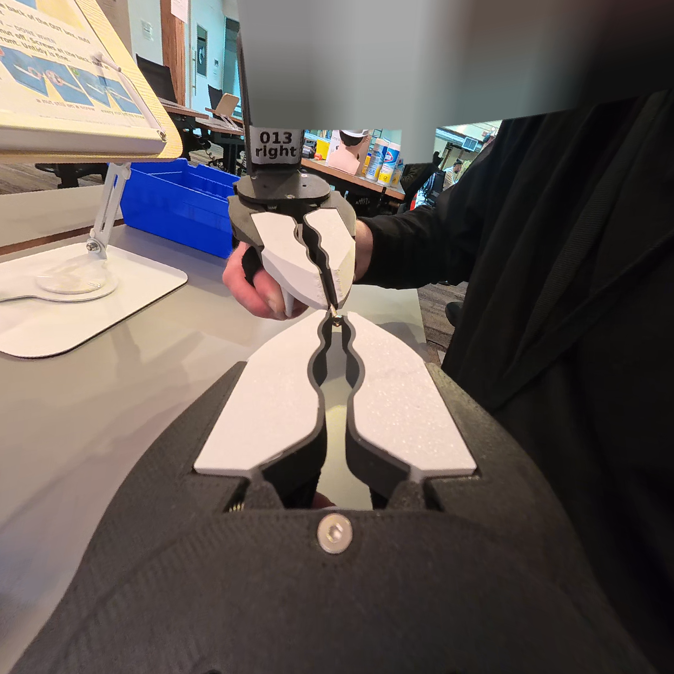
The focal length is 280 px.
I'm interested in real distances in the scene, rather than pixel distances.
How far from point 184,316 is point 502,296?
36.0cm

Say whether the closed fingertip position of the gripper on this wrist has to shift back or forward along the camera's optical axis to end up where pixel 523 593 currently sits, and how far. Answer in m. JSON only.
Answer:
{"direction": "back", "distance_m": 0.100}

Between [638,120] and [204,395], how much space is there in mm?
305

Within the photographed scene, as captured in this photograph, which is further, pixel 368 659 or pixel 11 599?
pixel 11 599

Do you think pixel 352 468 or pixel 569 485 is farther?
pixel 569 485

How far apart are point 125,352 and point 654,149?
1.473 feet

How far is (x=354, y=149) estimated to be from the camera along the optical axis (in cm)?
163.6

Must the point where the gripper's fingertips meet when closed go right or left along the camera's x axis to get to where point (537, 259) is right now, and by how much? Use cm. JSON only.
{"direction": "right", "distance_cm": 17.1}

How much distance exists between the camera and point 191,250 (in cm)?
50.7

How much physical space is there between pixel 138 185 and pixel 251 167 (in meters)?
0.357

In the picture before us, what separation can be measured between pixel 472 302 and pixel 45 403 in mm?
400

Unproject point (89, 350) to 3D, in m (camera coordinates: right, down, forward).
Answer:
(-0.244, 0.013, 0.279)

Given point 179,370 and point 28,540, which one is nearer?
point 28,540

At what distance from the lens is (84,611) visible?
0.043m

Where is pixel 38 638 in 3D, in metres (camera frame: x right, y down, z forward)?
(-0.045, 0.046, 0.043)

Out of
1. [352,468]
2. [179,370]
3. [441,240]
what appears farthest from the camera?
[441,240]

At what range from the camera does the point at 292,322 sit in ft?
1.383

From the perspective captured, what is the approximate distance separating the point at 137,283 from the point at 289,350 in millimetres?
386

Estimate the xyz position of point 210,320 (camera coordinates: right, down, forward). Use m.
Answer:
(-0.165, -0.022, 0.368)

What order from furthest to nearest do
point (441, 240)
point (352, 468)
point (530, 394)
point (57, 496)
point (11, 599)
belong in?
1. point (441, 240)
2. point (530, 394)
3. point (57, 496)
4. point (11, 599)
5. point (352, 468)

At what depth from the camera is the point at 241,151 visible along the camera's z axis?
423.8cm

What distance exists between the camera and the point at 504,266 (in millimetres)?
275

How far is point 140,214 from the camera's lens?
0.494 metres

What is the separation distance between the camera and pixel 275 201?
20.6 cm

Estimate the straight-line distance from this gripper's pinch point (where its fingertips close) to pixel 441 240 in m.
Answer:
0.314

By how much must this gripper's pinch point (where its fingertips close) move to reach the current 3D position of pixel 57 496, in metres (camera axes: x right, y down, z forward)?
(-0.182, 0.114, 0.041)

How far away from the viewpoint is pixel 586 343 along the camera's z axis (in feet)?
0.639
